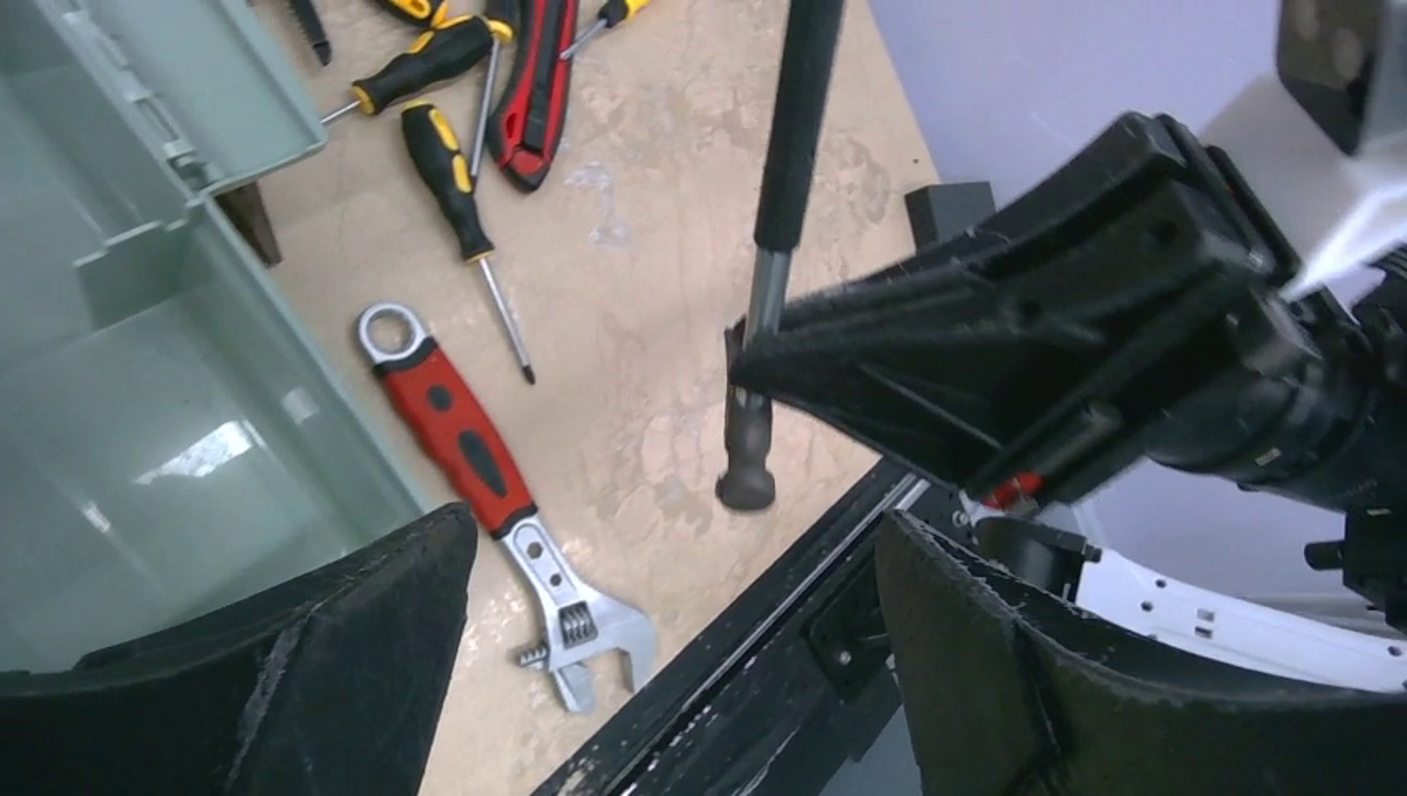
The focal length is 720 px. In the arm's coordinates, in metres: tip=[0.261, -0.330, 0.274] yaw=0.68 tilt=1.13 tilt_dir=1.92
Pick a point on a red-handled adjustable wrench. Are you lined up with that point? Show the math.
Red-handled adjustable wrench: pixel (481, 480)
Where the gripper would land if lowered vertically: (399, 530)
Offset right in the image ≈ 0.035 m
Offset up in the image ≈ 0.026 m
Image right, in the arm's axes = (cos(yaw), sin(yaw)) = (cos(0.68), sin(0.68)) = (0.778, 0.629)
Image up, in the arm's axes = (-sin(yaw), cos(yaw)) = (-0.629, 0.778)
Move = offset right × image right + offset up × image up = 0.035 × (0.778, 0.629) + 0.026 × (-0.629, 0.778) = (0.011, 0.042) m
Target = tip + move = (0.261, -0.330) + (0.011, 0.042) = (0.272, -0.288) m
Distance to move = √(0.011² + 0.042²) = 0.043 m
Lined up (within 0.02 m)? 0.043 ≥ 0.02, so no
